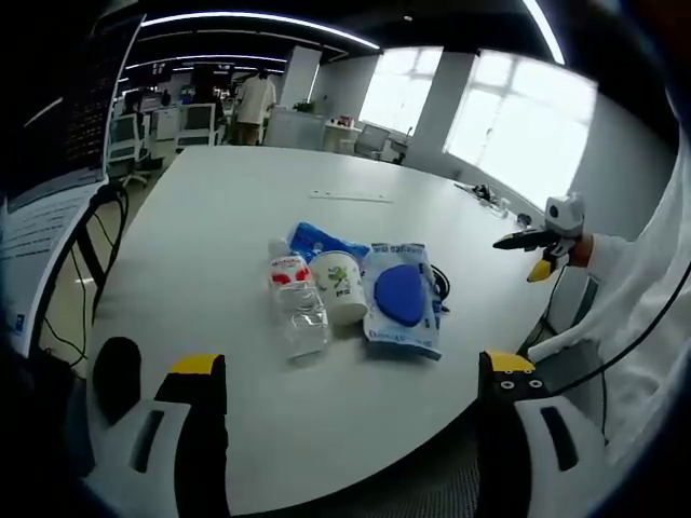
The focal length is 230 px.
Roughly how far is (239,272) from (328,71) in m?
7.036

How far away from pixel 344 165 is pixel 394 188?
254mm

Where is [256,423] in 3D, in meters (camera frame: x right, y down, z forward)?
(-0.091, 0.158, 0.158)

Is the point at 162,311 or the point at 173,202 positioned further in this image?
the point at 173,202

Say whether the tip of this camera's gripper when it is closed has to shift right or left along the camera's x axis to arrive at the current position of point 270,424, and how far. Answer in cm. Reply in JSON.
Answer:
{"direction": "left", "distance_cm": 7.5}

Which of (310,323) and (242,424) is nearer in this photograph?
(242,424)

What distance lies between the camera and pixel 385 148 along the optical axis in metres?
3.156

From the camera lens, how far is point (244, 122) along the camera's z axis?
83.92 inches

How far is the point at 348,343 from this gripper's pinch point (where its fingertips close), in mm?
157

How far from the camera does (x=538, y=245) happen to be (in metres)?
0.334

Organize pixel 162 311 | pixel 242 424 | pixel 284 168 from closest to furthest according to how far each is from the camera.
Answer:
pixel 242 424, pixel 162 311, pixel 284 168

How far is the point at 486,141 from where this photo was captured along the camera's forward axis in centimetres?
216.0

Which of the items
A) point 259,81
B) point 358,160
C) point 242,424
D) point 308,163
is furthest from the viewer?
point 259,81

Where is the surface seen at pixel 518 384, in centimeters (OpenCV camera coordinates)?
(6.9, 5.3, 6.4)

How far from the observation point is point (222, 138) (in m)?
2.261

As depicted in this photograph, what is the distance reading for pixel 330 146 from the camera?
3438 mm

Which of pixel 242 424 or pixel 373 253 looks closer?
pixel 242 424

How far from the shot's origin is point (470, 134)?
7.626 ft

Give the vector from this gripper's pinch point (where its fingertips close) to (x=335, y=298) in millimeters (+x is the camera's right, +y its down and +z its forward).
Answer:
(-17, -2, 137)

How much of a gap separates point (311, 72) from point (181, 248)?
614.9 cm

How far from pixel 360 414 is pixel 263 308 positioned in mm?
176

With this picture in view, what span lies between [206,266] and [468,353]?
1.393 feet

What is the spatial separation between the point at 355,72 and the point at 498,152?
13.037 ft

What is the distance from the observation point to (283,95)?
14.412ft

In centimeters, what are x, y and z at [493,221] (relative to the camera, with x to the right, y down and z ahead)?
(74.7, -18.3, 102.6)

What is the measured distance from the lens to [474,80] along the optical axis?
2.024 meters

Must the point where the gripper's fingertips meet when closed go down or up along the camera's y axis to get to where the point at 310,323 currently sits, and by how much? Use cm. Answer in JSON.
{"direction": "down", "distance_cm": 2.2}
